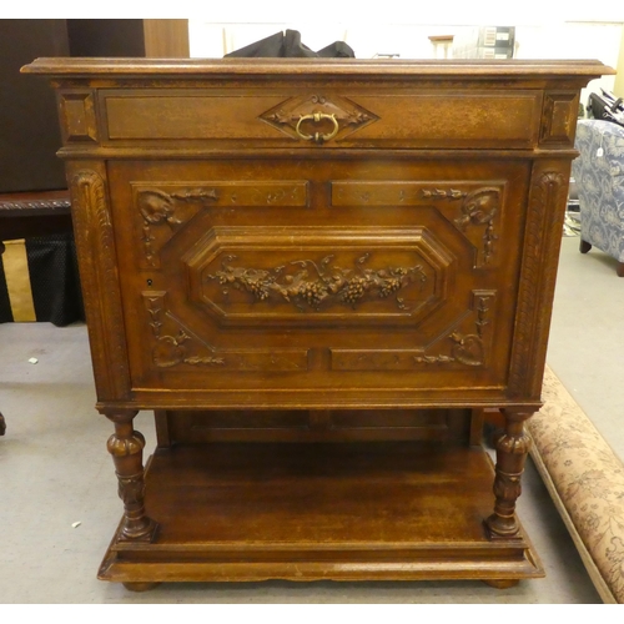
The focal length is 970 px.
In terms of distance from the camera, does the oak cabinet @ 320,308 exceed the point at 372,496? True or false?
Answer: false
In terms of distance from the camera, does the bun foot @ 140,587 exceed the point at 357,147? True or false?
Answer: true
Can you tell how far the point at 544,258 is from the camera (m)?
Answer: Looks like 1.837 meters.
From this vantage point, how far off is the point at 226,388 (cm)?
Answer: I'd say 193.6 centimeters.
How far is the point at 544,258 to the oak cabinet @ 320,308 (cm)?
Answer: Estimated: 43.8 centimeters.
